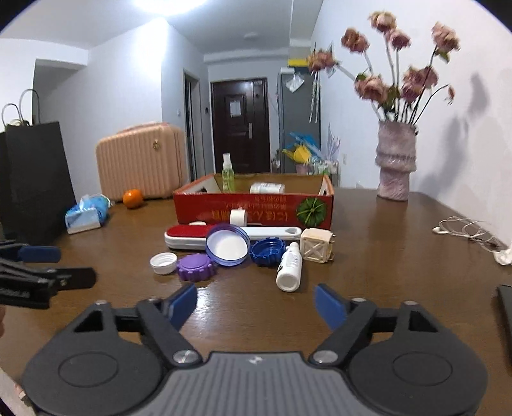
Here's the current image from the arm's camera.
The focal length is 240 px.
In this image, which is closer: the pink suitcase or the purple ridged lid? the purple ridged lid
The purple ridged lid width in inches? 2.1 in
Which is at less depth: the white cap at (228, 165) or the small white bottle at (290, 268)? the small white bottle
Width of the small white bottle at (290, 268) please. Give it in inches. 1.1 in
